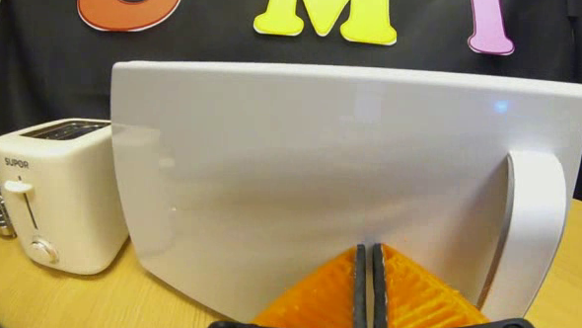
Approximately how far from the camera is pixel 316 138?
156 mm

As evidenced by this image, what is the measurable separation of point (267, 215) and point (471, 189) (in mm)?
112

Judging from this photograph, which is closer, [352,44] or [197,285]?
[197,285]

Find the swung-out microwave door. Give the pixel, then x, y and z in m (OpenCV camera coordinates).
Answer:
(330, 167), at (0.020, 0.002, 0.157)

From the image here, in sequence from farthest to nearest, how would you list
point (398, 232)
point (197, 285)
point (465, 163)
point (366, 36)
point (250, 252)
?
point (366, 36) → point (197, 285) → point (250, 252) → point (398, 232) → point (465, 163)

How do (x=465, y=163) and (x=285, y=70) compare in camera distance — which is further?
(x=285, y=70)

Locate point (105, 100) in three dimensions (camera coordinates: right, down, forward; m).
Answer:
(-0.432, -0.133, 0.615)

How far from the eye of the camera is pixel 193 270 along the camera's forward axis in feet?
0.793

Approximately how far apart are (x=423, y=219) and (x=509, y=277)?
55 mm

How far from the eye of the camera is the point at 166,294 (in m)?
0.285

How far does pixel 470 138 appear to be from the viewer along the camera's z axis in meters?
0.128

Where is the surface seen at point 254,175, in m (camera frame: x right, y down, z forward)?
(-0.021, 0.008, 0.178)

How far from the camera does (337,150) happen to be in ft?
0.501

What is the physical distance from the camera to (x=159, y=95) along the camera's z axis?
202 mm

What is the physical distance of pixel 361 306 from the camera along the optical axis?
10.3 cm

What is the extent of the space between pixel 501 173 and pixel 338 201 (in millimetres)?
83

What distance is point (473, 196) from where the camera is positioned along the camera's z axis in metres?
0.134

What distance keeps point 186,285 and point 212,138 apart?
0.167m
